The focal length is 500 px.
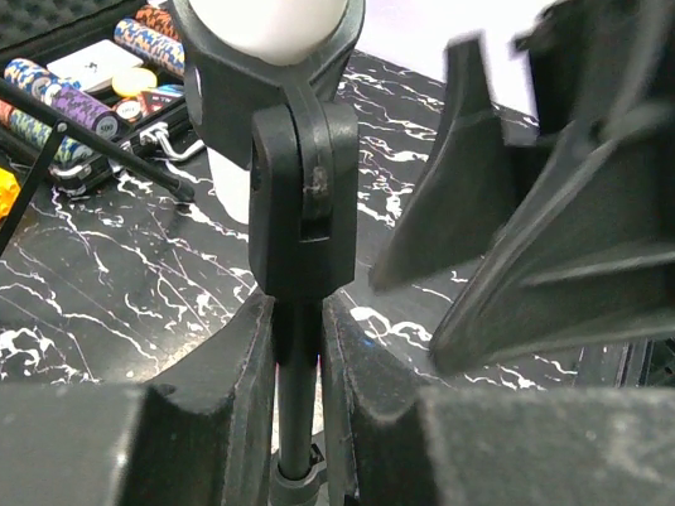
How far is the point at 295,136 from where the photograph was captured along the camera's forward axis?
8.6 centimetres

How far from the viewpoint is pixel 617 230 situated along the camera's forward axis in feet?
0.503

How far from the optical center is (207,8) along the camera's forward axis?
0.084 m

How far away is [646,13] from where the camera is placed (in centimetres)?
12.4

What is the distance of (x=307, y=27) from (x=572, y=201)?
3.90 inches

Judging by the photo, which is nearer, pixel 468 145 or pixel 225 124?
pixel 225 124

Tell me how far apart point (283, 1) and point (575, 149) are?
10.0cm

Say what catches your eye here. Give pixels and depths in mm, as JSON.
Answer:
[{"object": "pole", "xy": [295, 419], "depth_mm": 138}, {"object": "clip", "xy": [299, 186], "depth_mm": 88}]

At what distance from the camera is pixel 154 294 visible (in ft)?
1.342

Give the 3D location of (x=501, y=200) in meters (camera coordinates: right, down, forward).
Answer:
(0.077, -0.025, 0.236)

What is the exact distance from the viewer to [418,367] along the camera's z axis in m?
0.398

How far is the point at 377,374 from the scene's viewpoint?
8.4 centimetres

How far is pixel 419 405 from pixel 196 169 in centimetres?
50.8

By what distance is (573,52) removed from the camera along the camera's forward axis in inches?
6.99

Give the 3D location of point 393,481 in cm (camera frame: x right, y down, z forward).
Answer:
(0.5, 2.3, 5.0)

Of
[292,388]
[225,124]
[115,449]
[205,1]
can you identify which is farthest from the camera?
[292,388]

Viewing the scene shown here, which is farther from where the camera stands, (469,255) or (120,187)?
(120,187)

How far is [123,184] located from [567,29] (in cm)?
43.0
